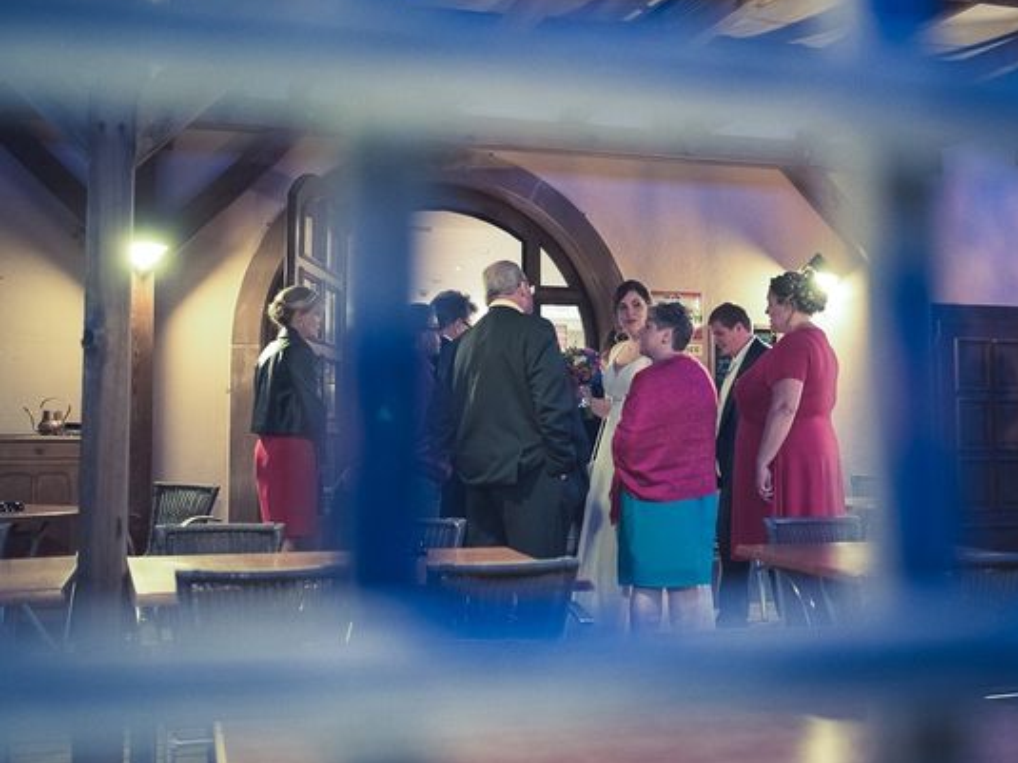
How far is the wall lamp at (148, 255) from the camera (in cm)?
687.9
